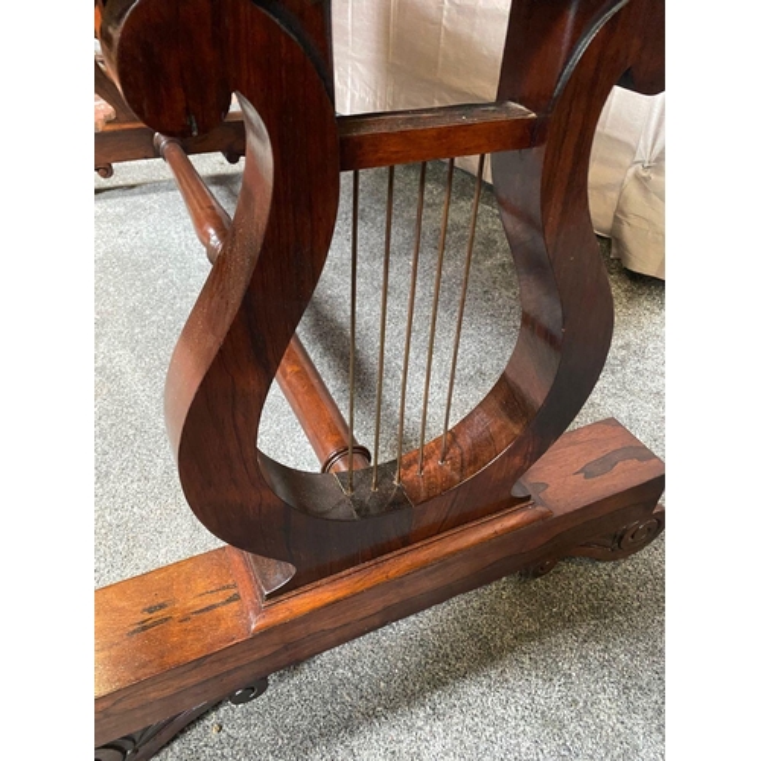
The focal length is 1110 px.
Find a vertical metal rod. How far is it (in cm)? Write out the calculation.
Location: (382, 327)
Endpoints: (373, 489), (391, 166)
Apparent span = sqrt((391 - 373)^2 + (489 - 166)^2) = 324 px
Physical span: about 26.0 cm
Depth = focal length * physical span / apparent span = 1110 * 26.0 / 324 = 89.1 cm
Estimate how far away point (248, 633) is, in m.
1.07
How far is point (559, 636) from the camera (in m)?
1.27
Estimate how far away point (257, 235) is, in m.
0.86
